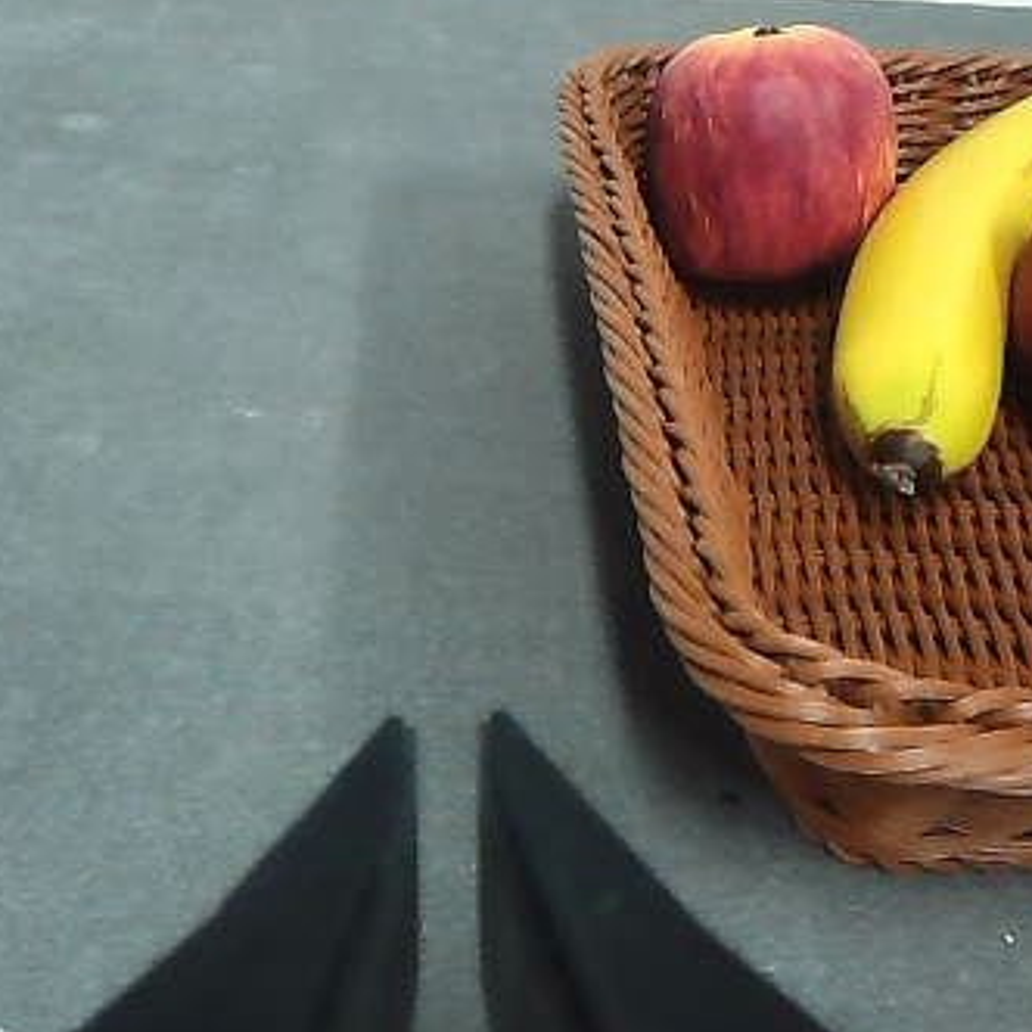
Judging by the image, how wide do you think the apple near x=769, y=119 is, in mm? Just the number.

66

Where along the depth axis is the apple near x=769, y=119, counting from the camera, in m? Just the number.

0.37

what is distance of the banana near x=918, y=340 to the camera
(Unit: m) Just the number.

0.33

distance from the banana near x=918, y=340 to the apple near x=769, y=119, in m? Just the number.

0.08

